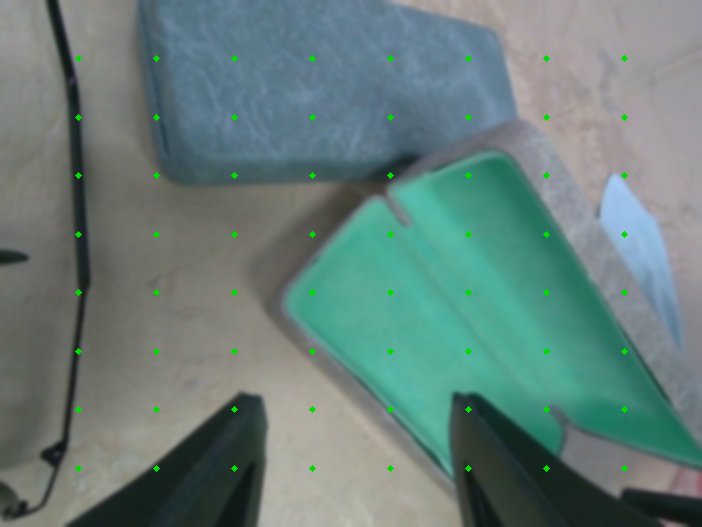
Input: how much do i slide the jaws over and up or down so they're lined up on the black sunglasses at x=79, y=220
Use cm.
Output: left: 8.4, up: 2.9
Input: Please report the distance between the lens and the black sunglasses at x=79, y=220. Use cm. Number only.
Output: 12.8
